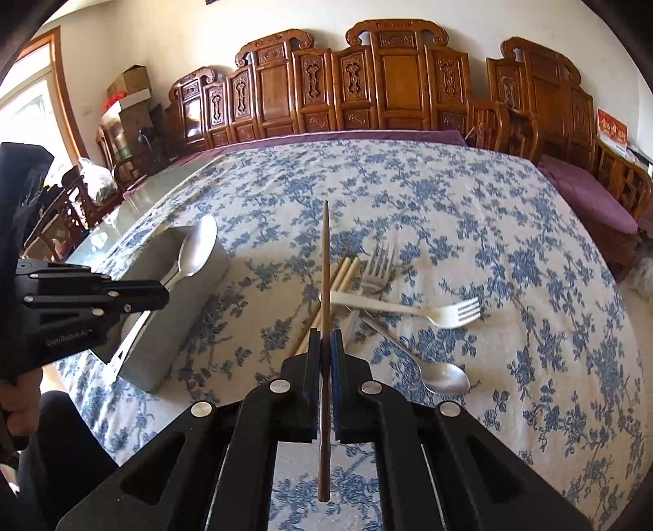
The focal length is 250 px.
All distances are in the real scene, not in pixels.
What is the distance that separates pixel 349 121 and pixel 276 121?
1.415ft

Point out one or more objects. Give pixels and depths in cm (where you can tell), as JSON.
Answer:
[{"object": "white fork", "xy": [408, 308], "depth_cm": 22.4}, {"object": "dark brown chopstick", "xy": [324, 261]}]

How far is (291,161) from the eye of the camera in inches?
21.87

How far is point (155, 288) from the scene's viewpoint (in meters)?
0.15

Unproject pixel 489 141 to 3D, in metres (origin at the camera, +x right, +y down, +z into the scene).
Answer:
(0.558, -0.454, 0.629)

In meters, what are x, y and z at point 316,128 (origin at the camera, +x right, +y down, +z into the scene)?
(-0.046, -0.795, 1.198)

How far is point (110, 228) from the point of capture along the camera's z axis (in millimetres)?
551

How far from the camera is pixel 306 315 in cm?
23.8

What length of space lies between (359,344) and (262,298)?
116 millimetres

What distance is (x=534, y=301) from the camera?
198 mm

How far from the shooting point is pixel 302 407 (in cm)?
7.4

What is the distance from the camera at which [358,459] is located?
0.462ft

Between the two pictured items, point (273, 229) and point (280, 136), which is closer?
point (273, 229)

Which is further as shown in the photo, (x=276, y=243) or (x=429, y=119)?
(x=429, y=119)

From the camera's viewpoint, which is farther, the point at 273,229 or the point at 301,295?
the point at 273,229

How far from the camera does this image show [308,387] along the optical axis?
0.08 metres

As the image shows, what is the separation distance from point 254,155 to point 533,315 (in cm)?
74.6

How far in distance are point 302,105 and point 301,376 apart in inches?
56.40
